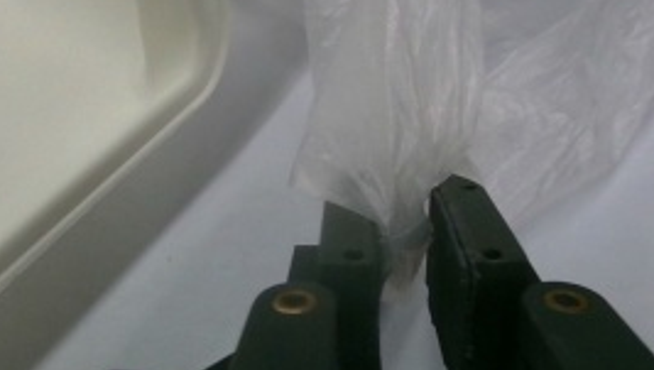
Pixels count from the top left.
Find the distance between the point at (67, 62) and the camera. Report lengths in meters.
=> 0.14
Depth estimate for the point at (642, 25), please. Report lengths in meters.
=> 0.16
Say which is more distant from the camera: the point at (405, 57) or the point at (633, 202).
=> point at (633, 202)
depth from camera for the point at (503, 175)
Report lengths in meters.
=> 0.12
